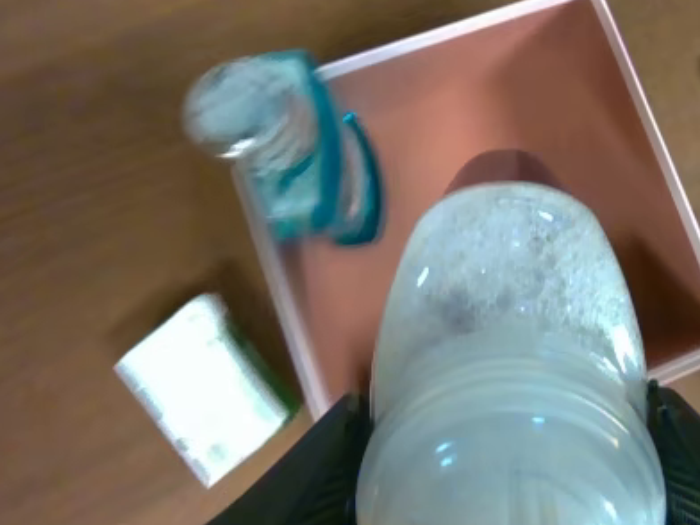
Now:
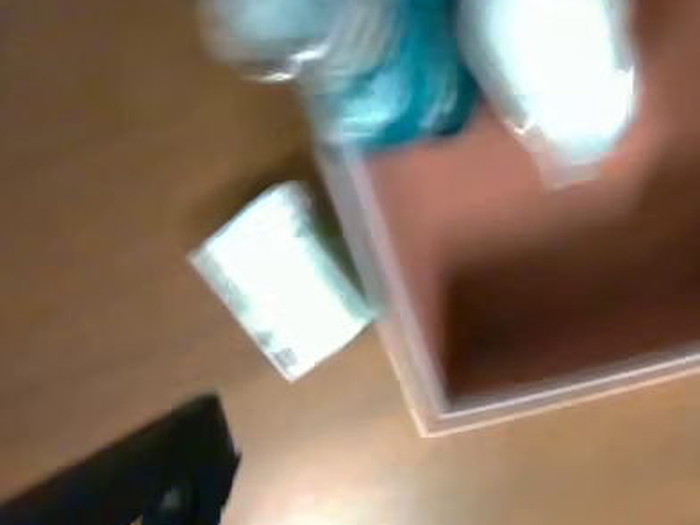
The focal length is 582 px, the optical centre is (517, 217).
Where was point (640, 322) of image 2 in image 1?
hidden
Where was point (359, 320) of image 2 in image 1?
[278, 419]
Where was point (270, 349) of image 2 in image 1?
[189, 454]
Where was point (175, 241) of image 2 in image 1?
[91, 358]
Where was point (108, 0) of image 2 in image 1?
[55, 138]
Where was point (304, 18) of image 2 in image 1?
[260, 111]
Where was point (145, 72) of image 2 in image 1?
[83, 199]
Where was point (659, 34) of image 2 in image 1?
[537, 157]
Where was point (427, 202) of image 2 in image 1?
[345, 305]
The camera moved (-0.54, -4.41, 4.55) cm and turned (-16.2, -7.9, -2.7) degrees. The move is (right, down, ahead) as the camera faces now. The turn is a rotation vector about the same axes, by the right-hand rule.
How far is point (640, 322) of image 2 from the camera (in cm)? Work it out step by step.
Match in image 1: hidden, so can't triangulate
Depth by eye ~ 28.4 cm
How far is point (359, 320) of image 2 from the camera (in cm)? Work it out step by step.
Match in image 1: (278, 419)
Lens distortion: small
Without the rotation = (278, 419) rotated by (16.2, 7.9, 2.7) degrees = (372, 233)
Parallax in y = 233 - 320 = -87 px
Pixels from centre = 233 - 217 = 16 px
Depth = (focal length * move down - pixels from centre * move ahead) / parallax = (582 * (-4.41) - 16 * 4.55) / (-87) = (-2566.62 - 72.8) / (-87) = -2639.42 / (-87) = 30.3 cm
